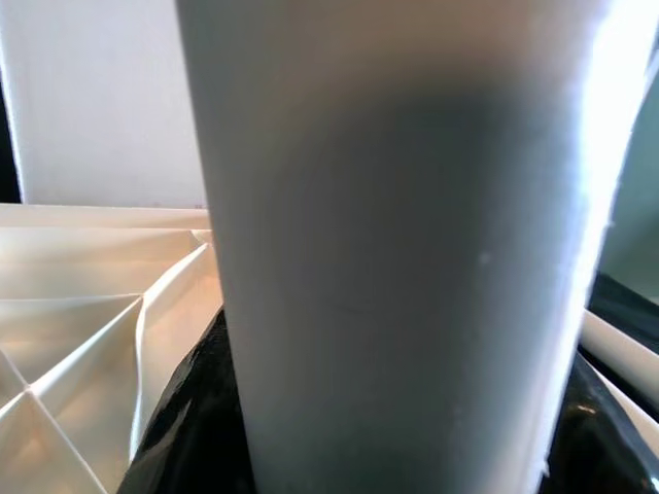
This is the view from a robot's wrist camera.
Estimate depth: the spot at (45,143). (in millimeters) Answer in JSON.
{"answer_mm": 476}
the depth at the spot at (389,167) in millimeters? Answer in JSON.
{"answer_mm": 47}
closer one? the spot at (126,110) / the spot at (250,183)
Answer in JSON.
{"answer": "spot at (250,183)"}
